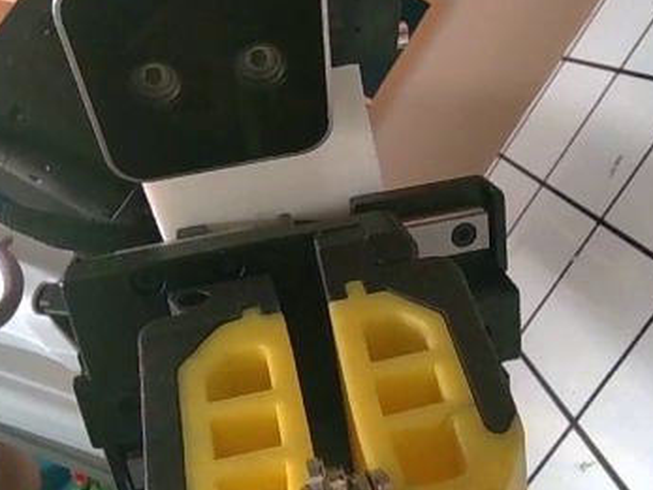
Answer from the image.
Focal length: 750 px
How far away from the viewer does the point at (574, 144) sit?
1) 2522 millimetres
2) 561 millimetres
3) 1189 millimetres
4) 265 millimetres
2
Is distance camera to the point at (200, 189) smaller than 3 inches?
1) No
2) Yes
1
